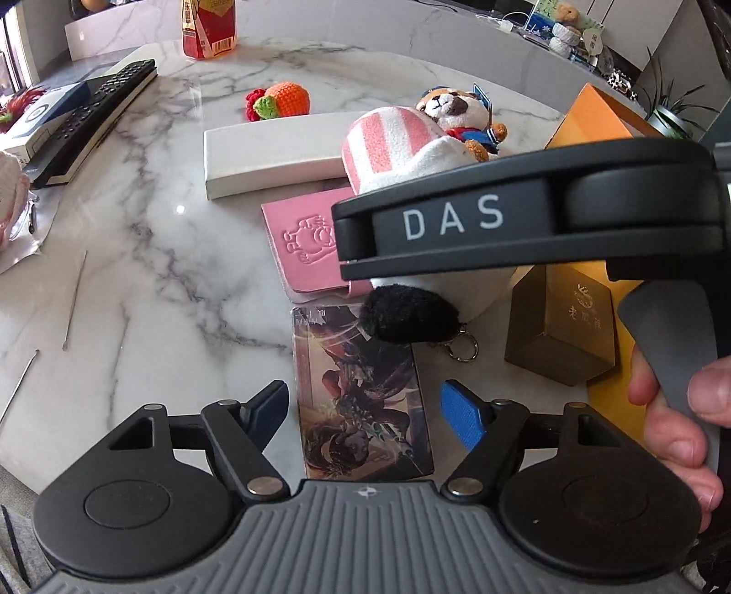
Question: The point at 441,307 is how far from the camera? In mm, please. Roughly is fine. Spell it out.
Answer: One hundred thirty-three millimetres.

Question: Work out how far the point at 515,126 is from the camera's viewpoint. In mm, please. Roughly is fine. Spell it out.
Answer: Three hundred forty millimetres.

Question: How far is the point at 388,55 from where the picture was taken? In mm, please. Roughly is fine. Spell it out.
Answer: Three hundred seventy-nine millimetres.

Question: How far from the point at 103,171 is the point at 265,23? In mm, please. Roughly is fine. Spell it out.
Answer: One thousand five hundred twenty-four millimetres.

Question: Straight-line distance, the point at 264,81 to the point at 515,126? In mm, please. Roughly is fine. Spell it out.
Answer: Two hundred ninety millimetres.

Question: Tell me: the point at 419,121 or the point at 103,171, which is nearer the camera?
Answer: The point at 419,121.

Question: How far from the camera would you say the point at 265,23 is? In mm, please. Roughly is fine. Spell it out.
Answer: One thousand one hundred twenty-six millimetres.

